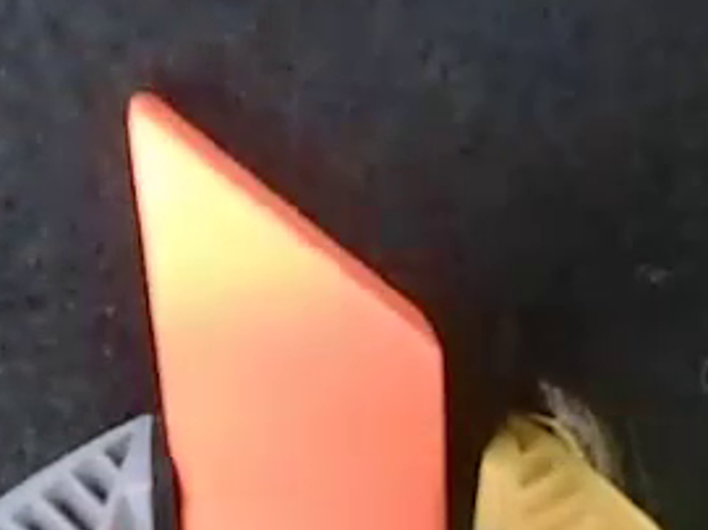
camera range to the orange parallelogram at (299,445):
0.11 m.
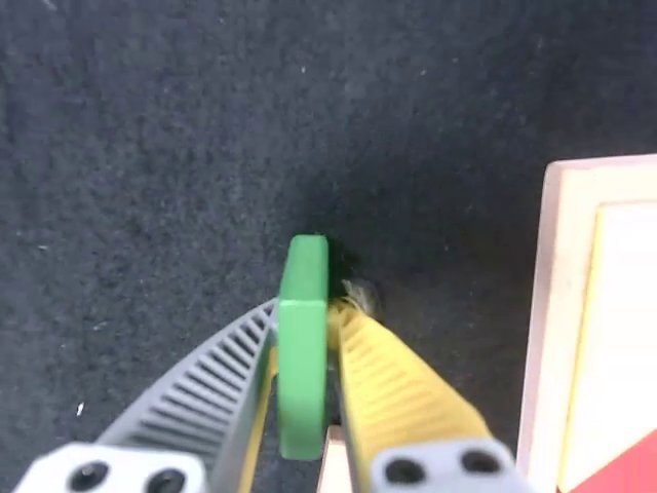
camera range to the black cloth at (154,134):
0.11 m.
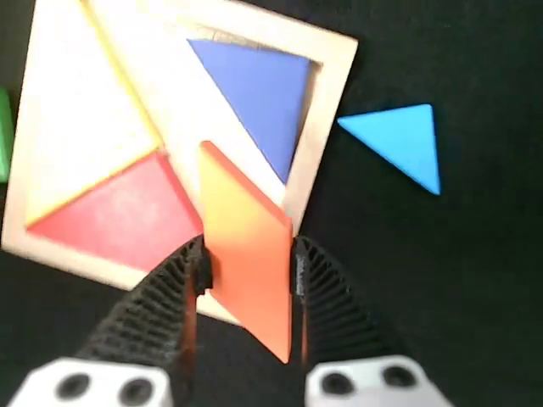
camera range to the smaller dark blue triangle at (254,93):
0.15 m.
